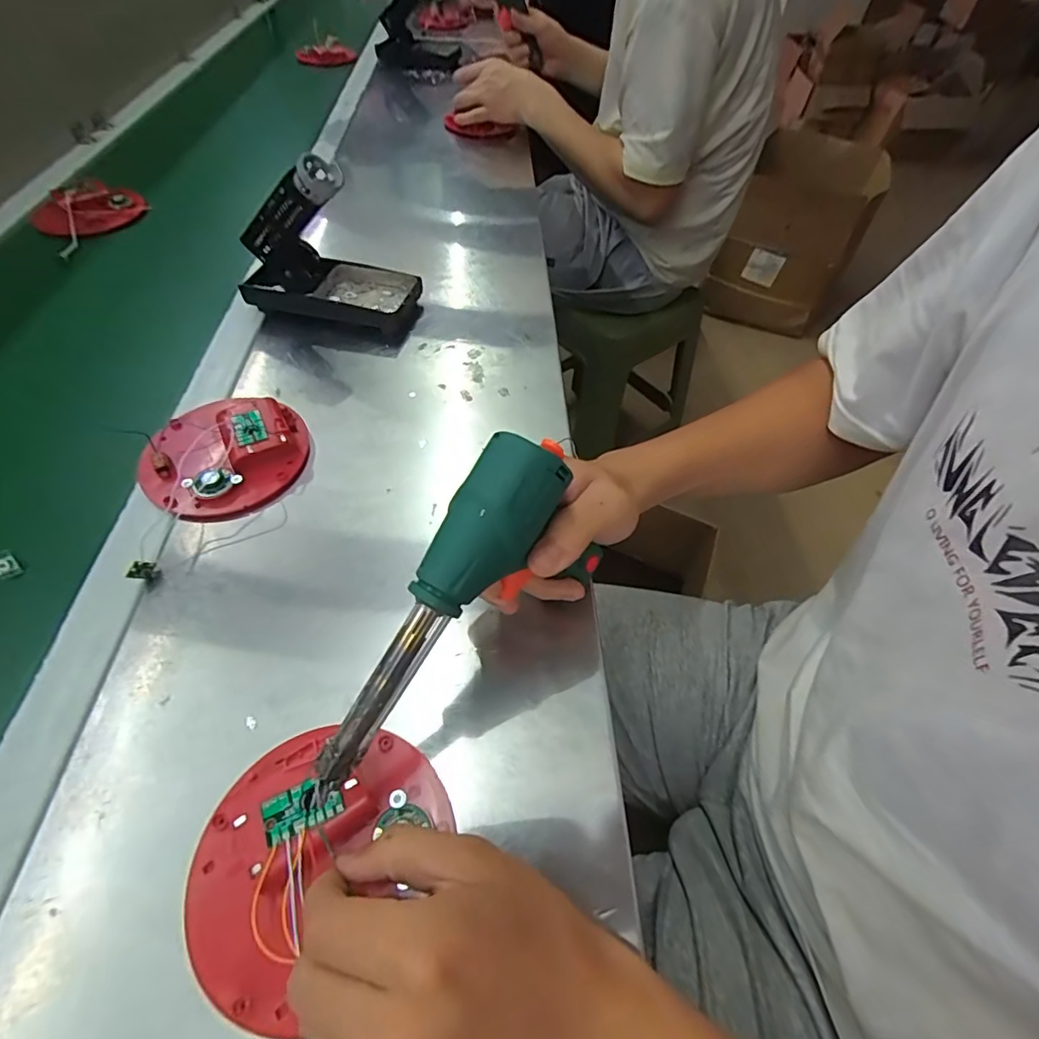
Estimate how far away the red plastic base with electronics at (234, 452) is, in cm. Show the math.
Opposite edges: (139, 487), (308, 431)
Physical span ~ 13.7 cm
Span in the image = sqrt((308 - 139)**2 + (487 - 431)**2) = 178 px
Focal length ~ 520 px
Depth = focal length * physical span / span in the image = 520 * 13.7 / 178 = 40.0 cm
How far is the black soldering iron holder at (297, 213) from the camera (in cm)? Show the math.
Opposite edges: (330, 161), (250, 253)
Physical span ~ 11.0 cm
Span in the image = sqrt((330 - 250)**2 + (253 - 161)**2) = 122 px
Depth = focal length * physical span / span in the image = 520 * 11.0 / 122 = 46.9 cm
